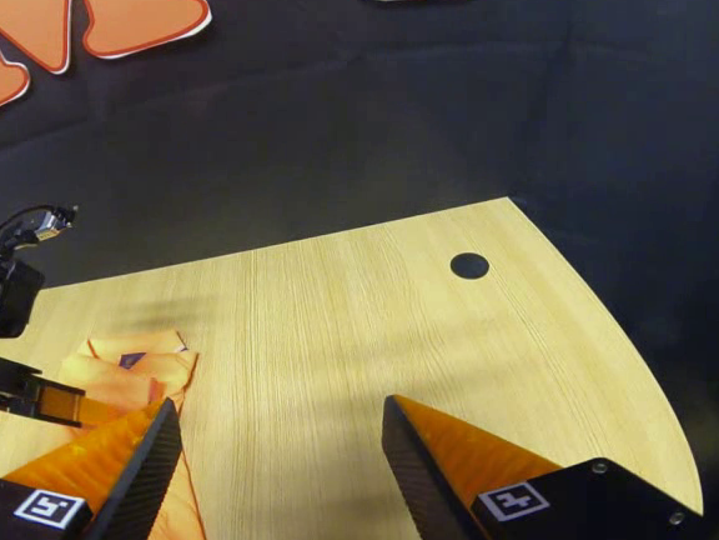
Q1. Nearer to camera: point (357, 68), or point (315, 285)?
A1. point (357, 68)

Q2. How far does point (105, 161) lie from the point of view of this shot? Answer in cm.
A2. 43 cm

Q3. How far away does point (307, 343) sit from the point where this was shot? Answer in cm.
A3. 46 cm

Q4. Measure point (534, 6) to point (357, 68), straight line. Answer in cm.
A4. 26 cm

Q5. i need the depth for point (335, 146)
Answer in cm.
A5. 49 cm

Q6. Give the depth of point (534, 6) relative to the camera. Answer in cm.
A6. 36 cm

